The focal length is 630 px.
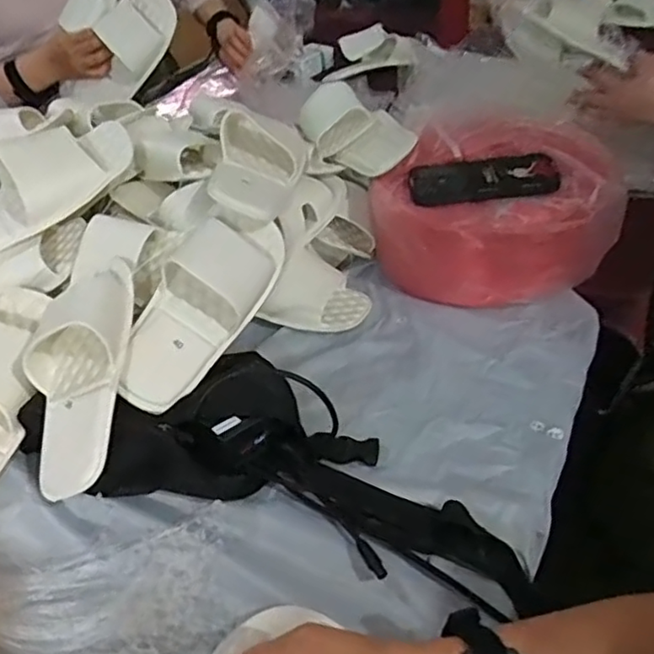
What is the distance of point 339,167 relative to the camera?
2.742 feet

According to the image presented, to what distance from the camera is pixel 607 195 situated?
67.4 centimetres

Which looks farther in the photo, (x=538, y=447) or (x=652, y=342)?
(x=652, y=342)

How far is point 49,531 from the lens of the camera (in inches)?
21.38

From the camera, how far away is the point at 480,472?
1.861ft

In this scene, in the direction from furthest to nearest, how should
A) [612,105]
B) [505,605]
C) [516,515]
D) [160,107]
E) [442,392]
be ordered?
[160,107] → [612,105] → [442,392] → [516,515] → [505,605]

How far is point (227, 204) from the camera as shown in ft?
2.102

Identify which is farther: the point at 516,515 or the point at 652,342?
the point at 652,342

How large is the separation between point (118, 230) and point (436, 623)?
496 millimetres

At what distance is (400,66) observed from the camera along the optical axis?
1270 millimetres

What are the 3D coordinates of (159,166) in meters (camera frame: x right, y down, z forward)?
(-0.206, -0.197, 0.778)

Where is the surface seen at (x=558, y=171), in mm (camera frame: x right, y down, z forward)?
(263, -176, 718)

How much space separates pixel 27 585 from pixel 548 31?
3.180ft

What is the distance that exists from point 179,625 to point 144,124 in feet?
1.912

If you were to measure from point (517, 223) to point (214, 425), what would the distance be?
1.223 feet

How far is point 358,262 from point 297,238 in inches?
3.99

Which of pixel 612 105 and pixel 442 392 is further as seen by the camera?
pixel 612 105

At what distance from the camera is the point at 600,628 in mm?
391

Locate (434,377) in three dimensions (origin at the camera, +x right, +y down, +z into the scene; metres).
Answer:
(0.112, 0.053, 0.661)

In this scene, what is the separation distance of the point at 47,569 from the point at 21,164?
1.357ft

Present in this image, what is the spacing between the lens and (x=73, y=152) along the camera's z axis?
70.2cm

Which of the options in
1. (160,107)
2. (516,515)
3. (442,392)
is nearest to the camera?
(516,515)

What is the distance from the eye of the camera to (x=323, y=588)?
0.494 metres
